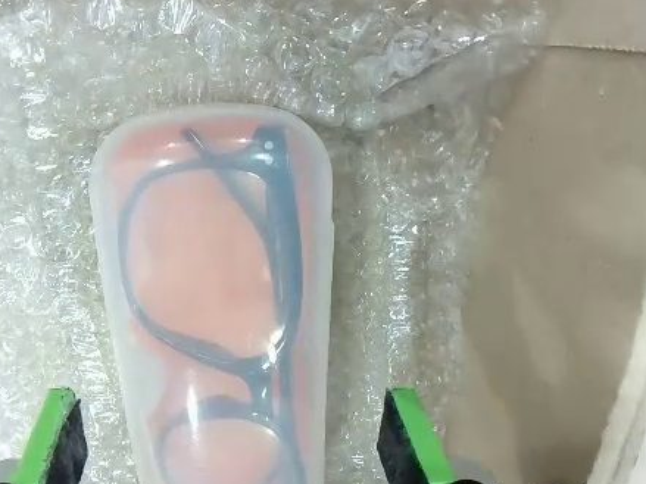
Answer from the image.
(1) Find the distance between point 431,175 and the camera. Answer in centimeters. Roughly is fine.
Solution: ~14 cm
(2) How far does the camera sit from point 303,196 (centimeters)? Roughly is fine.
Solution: ~13 cm
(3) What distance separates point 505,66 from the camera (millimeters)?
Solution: ~111 mm
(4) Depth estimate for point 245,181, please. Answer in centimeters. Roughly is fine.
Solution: ~13 cm
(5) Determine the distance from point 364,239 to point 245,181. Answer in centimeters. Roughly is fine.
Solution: ~4 cm
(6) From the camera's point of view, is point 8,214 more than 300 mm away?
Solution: Nope
